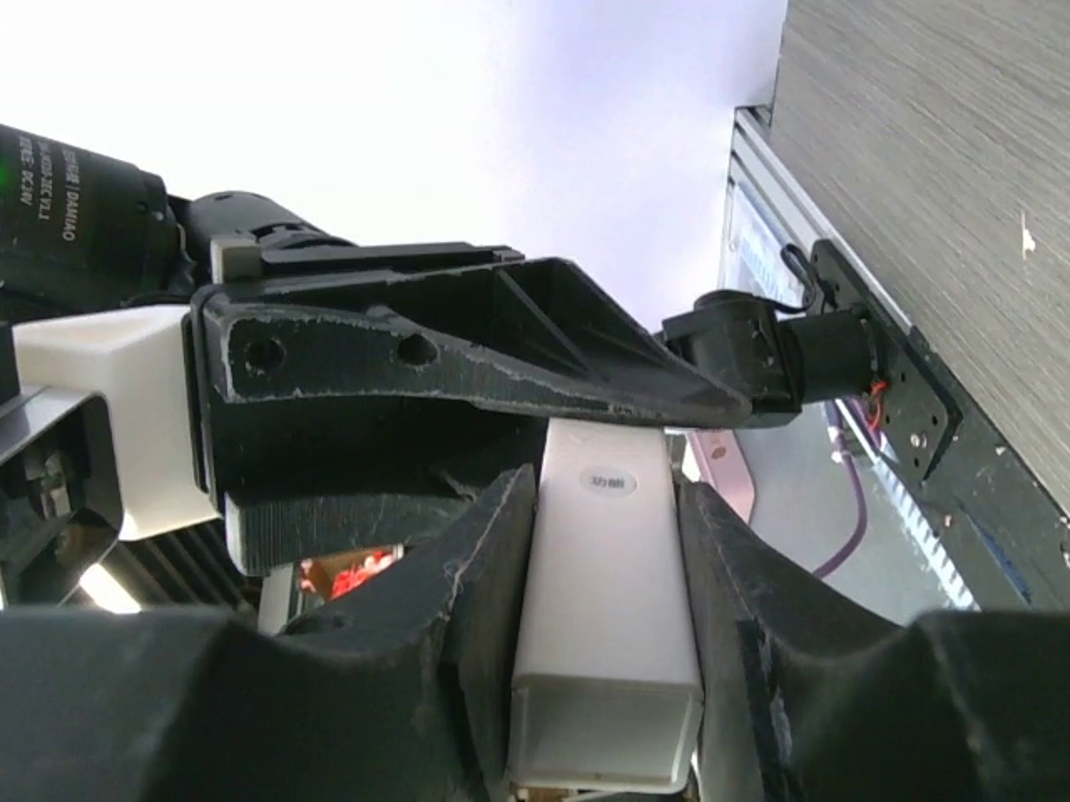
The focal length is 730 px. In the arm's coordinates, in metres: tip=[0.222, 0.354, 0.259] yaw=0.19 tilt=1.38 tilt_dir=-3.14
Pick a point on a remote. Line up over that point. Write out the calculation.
Remote: at (604, 727)
Spot straight below the gripper: (607, 485)
Gap right in the image ~ 0.055 m
Gap up in the image ~ 0.010 m, ignoring height (the point only appears below the landing spot because of the viewpoint)
Image right, in the arm's axes = (cos(yaw), sin(yaw)) = (cos(0.19), sin(0.19)) = (0.982, 0.189)
Image up, in the arm's axes = (-sin(yaw), cos(yaw)) = (-0.189, 0.982)
Move = gap right * image right + gap up * image up = 0.055 * (0.982, 0.189) + 0.010 * (-0.189, 0.982) = (0.052, 0.020) m
New position = tip + move = (0.222, 0.354) + (0.052, 0.020) = (0.274, 0.374) m
Length of the move = sqrt(0.052**2 + 0.020**2) = 0.056 m
Lined up before the move (within 0.02 m)? 0.056 >= 0.02, so no
